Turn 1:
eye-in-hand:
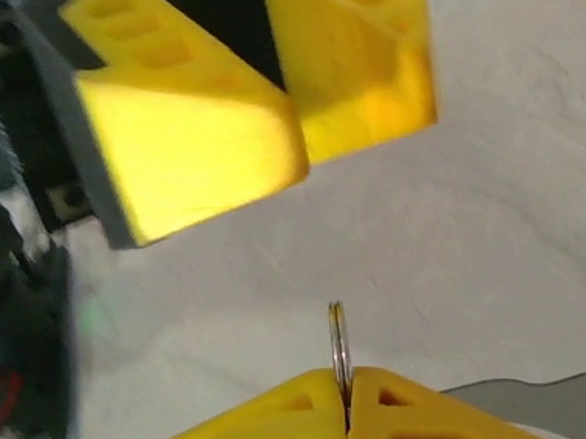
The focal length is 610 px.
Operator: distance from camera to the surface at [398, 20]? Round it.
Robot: 0.12 meters or so.
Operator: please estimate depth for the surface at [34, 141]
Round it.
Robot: Roughly 0.15 meters.
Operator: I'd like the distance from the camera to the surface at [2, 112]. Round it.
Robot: About 0.15 meters.
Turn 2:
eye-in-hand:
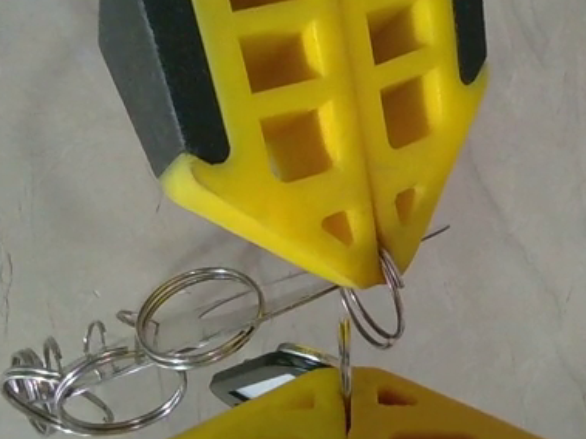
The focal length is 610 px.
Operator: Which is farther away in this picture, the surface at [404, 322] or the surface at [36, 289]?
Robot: It's the surface at [404, 322].
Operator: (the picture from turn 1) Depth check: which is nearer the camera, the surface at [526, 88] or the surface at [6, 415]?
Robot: Should be the surface at [6, 415].
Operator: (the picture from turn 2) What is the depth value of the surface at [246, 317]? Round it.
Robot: Its depth is about 0.30 meters.
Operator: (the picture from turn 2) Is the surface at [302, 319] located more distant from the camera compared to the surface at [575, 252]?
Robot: no
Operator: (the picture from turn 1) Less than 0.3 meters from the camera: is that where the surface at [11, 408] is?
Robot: no
